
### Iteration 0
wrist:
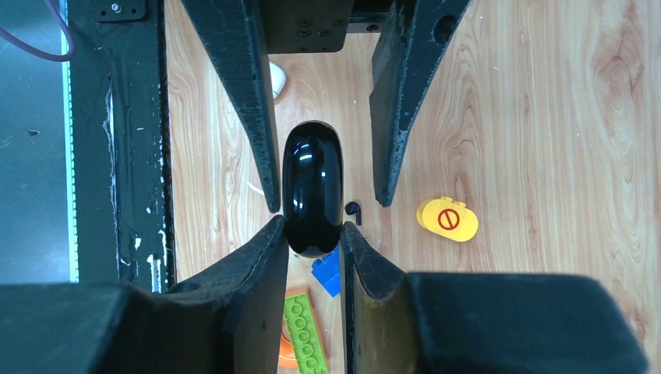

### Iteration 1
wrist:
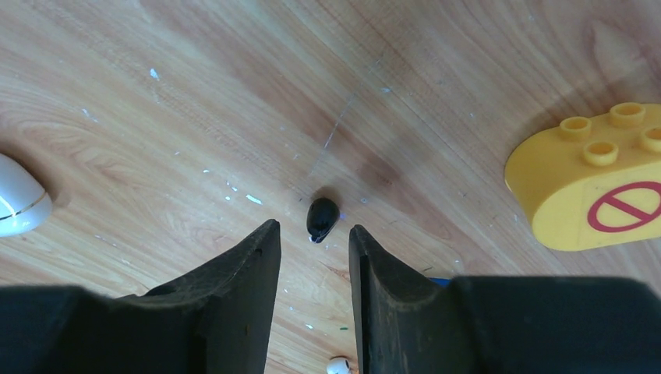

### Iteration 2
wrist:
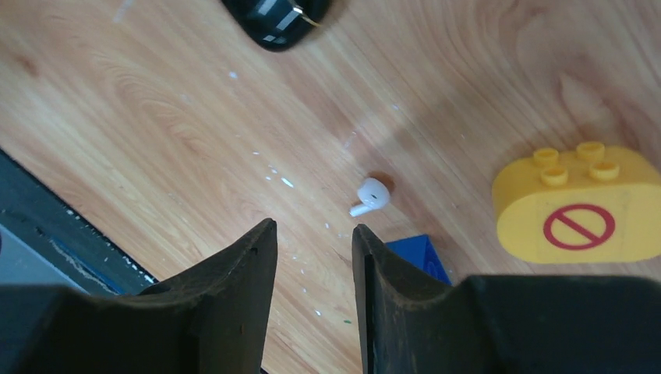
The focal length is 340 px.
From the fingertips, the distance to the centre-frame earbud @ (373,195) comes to 48 millimeters.
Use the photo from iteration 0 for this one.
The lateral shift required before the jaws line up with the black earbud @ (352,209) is 36 millimeters right.
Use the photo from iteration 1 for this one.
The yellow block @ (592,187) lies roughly 103 millimeters from the fingertips.
